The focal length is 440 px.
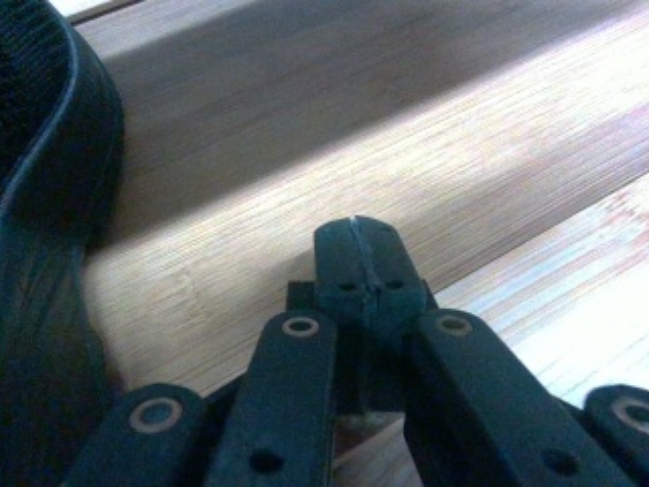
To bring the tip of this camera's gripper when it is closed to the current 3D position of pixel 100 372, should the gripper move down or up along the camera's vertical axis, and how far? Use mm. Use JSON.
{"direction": "down", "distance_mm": 22}

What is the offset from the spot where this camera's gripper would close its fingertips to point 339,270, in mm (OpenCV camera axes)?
(-3, -2, -31)

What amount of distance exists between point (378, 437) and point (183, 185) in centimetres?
9.6

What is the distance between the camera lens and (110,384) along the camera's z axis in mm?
99

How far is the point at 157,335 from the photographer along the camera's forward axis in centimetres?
11.4

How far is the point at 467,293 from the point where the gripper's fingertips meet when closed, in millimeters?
31

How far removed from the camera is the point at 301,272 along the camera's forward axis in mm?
121

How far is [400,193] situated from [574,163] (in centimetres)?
5.3

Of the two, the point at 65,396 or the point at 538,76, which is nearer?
the point at 65,396

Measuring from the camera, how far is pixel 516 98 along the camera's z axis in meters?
0.149

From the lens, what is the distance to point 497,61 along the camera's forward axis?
0.523 feet

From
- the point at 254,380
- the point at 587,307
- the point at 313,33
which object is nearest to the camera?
the point at 254,380

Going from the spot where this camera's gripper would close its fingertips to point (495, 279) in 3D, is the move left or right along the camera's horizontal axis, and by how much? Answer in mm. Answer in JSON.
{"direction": "right", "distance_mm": 39}

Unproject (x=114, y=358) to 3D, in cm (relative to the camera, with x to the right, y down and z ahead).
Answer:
(-5.4, 2.9, 11.1)

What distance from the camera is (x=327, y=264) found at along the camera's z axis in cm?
8.5

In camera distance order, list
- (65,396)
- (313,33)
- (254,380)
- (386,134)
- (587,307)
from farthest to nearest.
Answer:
(313,33), (386,134), (587,307), (65,396), (254,380)

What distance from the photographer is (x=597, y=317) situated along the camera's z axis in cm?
10.9

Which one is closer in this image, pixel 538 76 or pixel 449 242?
pixel 449 242

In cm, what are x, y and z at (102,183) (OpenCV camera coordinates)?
(-7.0, -1.9, 13.6)

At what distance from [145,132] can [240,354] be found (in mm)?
92

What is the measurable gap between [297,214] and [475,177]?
0.055 meters

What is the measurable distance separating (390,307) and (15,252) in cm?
8.5

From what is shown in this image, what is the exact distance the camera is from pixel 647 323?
0.354 feet

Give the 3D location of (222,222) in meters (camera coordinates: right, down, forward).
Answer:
(-0.031, -0.006, 0.132)

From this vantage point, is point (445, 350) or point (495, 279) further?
point (495, 279)

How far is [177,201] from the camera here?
137 millimetres

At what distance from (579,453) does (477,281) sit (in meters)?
0.070
